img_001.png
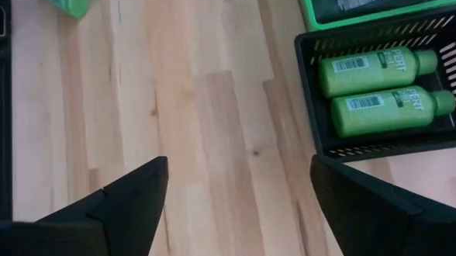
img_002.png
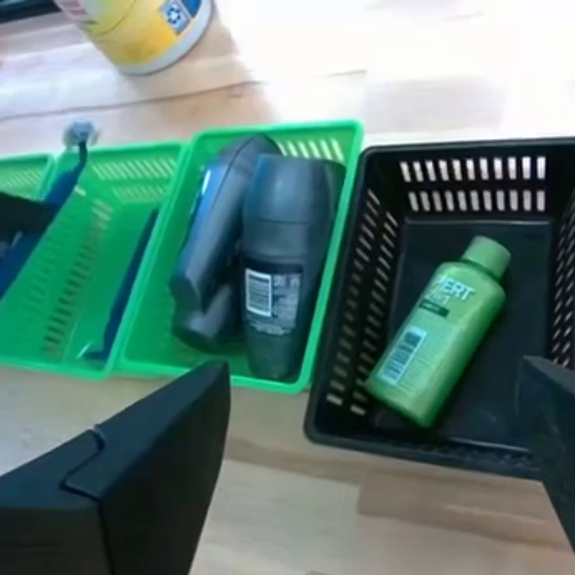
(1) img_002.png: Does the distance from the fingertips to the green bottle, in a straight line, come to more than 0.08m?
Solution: yes
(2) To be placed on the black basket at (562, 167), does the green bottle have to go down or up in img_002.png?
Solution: up
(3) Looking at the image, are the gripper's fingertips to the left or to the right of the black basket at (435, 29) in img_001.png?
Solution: left
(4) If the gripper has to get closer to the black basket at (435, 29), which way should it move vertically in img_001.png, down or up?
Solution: up
